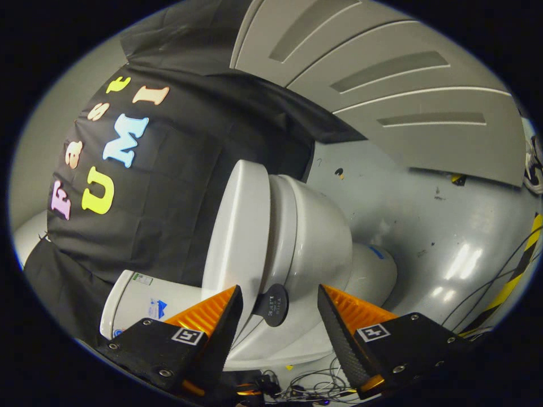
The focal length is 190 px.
Query: Tell me the distance from the viewpoint to the glossy grey floor at (423, 225). Answer in a sentence.
Result: The glossy grey floor at (423, 225) sits 325 mm from the camera.
Query: quick q: the spot at pixel (293, 174) farther from cam than the white tank at (141, 305)?
Result: yes
Query: what depth is the spot at pixel (197, 163) at
Answer in a sentence.
Result: From the viewpoint of this photo, the spot at pixel (197, 163) is 957 mm away.
Query: Depth estimate for the spot at pixel (149, 217), please. Answer in a sentence.
Result: The depth of the spot at pixel (149, 217) is 922 mm.
Query: What depth would a depth sensor at the camera report for the spot at pixel (177, 243)? Answer in a sentence.
Result: Along the camera's viewing axis, the spot at pixel (177, 243) is 977 mm out.
Query: Work out how far the white tank at (141, 305) is from the glossy grey floor at (423, 225). Answer in a sentence.
Result: Going straight from the white tank at (141, 305) to the glossy grey floor at (423, 225) covers 745 mm.
Query: How far back from the lens is the spot at pixel (216, 104)? Answer in a sentence.
Result: The range from the camera to the spot at pixel (216, 104) is 923 mm.
